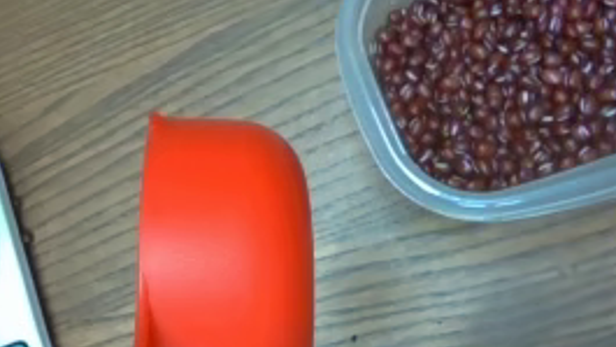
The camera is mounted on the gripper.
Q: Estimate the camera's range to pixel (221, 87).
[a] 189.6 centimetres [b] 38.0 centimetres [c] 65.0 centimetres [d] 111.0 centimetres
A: b
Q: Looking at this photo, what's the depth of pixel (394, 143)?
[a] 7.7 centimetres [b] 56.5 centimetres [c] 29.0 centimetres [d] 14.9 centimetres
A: c
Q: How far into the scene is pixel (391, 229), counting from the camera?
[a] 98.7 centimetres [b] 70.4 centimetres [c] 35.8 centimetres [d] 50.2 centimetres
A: c
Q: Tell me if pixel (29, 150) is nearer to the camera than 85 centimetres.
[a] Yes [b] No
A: a
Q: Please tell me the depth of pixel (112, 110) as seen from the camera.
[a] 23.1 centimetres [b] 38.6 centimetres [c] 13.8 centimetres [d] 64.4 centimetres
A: b
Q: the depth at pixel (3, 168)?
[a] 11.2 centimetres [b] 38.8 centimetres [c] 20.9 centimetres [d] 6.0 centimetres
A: b
